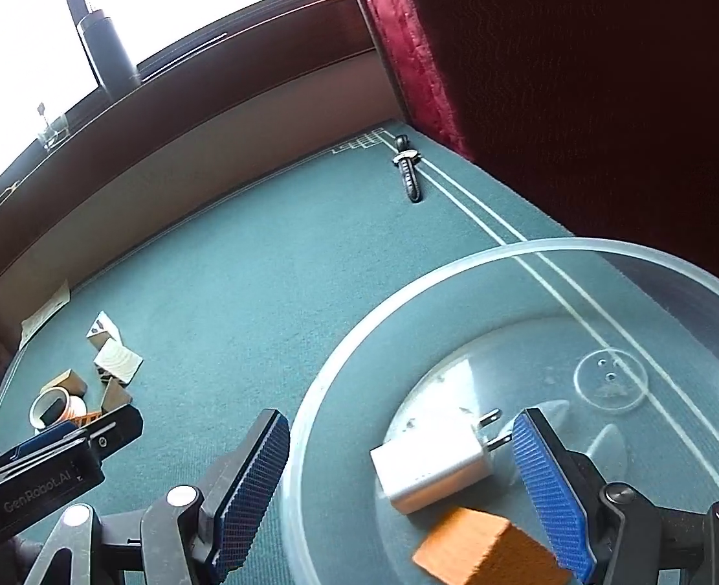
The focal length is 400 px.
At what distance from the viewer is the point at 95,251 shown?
24.67 inches

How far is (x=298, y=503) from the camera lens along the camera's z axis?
144 millimetres

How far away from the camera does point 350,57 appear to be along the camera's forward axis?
564 millimetres

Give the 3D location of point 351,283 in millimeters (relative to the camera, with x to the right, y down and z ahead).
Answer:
(-6, -7, 295)

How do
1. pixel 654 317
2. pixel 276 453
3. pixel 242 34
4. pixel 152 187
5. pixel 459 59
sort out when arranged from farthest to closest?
pixel 152 187 > pixel 242 34 > pixel 459 59 > pixel 654 317 > pixel 276 453

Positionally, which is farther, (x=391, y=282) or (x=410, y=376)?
(x=391, y=282)

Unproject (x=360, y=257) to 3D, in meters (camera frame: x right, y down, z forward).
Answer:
(0.001, -0.028, 0.318)

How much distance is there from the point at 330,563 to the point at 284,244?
304 millimetres

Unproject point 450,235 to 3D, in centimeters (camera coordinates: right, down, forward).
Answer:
(6.9, -4.4, 29.8)

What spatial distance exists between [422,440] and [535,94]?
403 millimetres

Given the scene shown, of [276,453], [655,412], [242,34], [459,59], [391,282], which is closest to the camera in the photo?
[276,453]

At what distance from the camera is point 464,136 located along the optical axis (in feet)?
1.34

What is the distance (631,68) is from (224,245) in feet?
1.86

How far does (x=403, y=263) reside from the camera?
0.29 meters

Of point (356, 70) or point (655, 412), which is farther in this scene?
point (356, 70)

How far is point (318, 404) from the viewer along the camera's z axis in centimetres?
17.9

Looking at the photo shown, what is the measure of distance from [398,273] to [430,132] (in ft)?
0.99

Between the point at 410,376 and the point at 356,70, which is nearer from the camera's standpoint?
the point at 410,376

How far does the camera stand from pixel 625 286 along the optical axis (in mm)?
195

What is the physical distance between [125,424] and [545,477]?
0.20 m

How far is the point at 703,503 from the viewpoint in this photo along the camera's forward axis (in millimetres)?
97

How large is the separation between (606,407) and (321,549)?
0.14 metres

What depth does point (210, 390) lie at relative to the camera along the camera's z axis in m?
0.26
